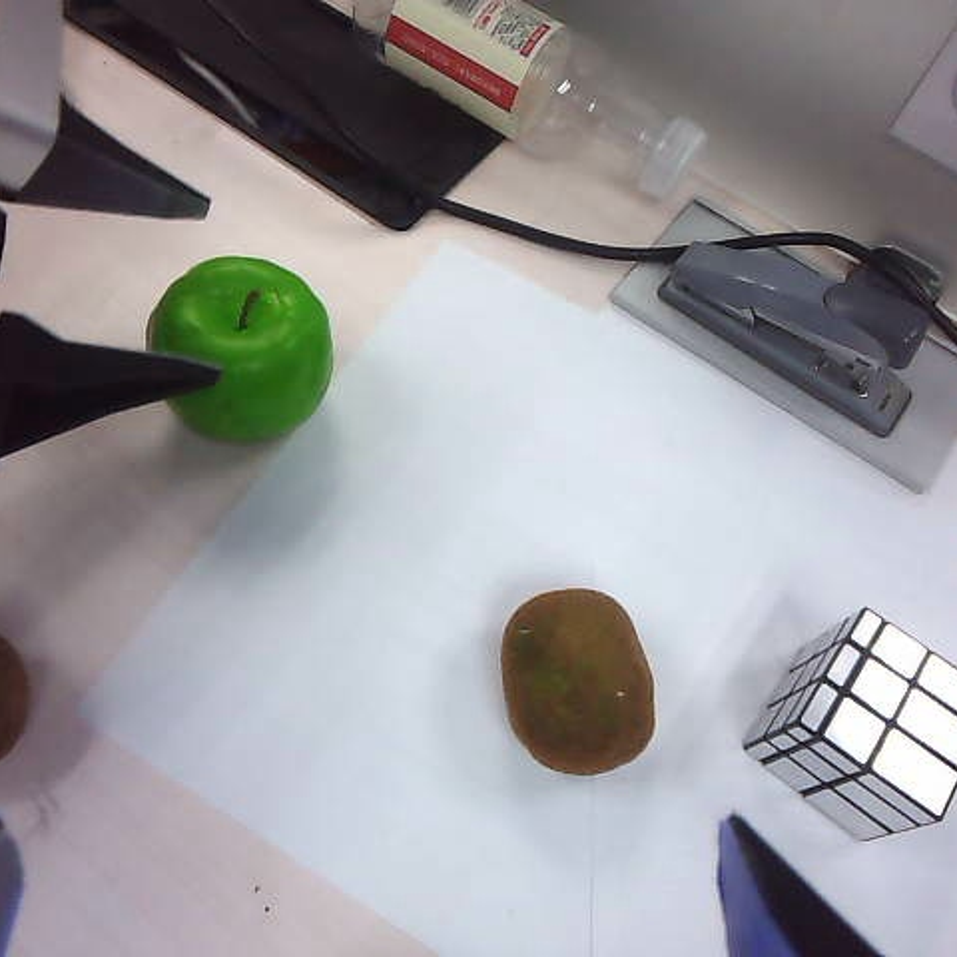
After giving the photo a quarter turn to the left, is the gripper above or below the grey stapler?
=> below
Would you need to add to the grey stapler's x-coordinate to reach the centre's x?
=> no
